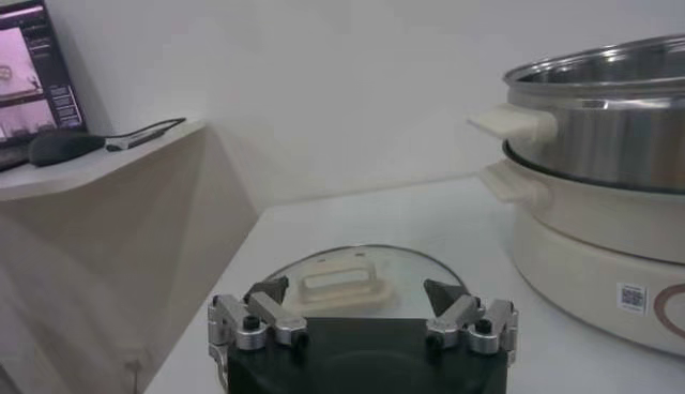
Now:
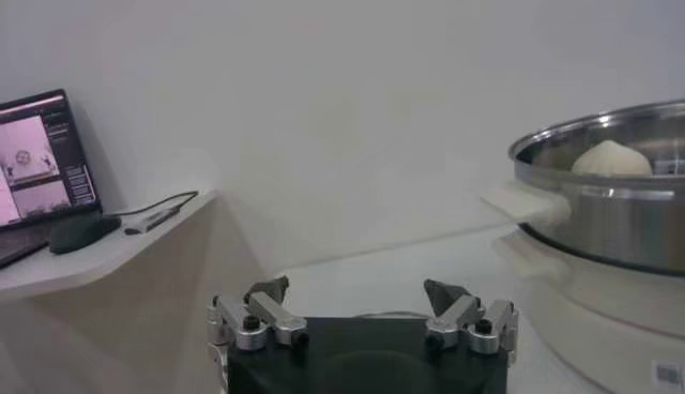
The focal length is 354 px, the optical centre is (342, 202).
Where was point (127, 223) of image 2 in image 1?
[111, 141]
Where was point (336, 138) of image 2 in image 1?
[332, 71]
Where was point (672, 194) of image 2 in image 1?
[669, 101]
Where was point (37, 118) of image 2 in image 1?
[17, 30]
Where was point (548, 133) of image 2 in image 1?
[549, 65]
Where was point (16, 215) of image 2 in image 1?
[2, 135]
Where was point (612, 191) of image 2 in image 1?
[607, 103]
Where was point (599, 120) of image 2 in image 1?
[605, 54]
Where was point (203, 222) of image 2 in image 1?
[193, 153]
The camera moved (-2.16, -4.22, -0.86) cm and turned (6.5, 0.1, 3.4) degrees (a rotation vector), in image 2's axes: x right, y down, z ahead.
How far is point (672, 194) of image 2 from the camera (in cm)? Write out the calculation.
Same point in image 1: (669, 101)
Lens distortion: small
Corrected for the turn = (669, 101) rotated by (-6.5, -0.1, -3.4) degrees = (653, 125)
Parallax in y = 125 - 194 = -69 px
Pixels from centre = 125 - 202 = -77 px
Depth = (focal length * move down - pixels from centre * move ahead) / parallax = (354 * (-4.22) - (-77) * (-0.86)) / (-69) = (-1493.88 - 66.22) / (-69) = -1560.1 / (-69) = 22.6 cm
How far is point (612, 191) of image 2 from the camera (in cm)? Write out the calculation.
Same point in image 1: (607, 103)
Lens distortion: small
Corrected for the turn = (607, 103) rotated by (-6.5, -0.1, -3.4) degrees = (594, 130)
Parallax in y = 130 - 191 = -61 px
Pixels from centre = 130 - 202 = -72 px
Depth = (focal length * move down - pixels from centre * move ahead) / parallax = (354 * (-4.22) - (-72) * (-0.86)) / (-61) = (-1493.88 - 61.92) / (-61) = -1555.8 / (-61) = 25.5 cm
